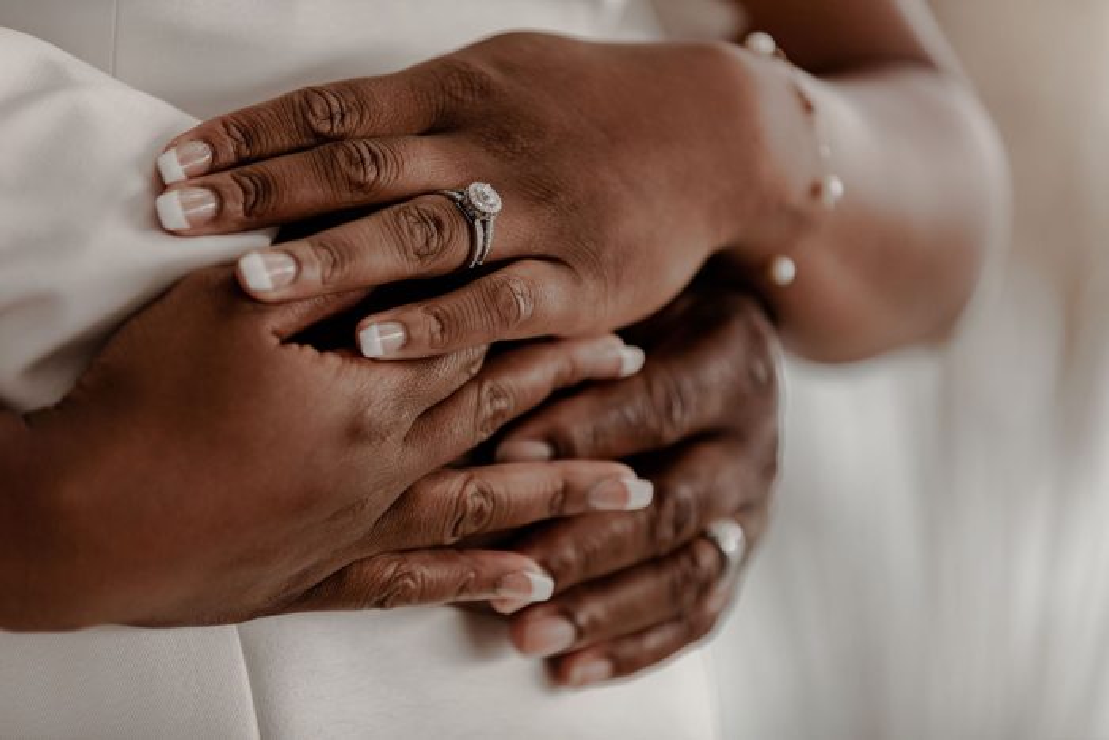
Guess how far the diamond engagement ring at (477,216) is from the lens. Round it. 49 centimeters
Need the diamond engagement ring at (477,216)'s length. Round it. 2 centimeters
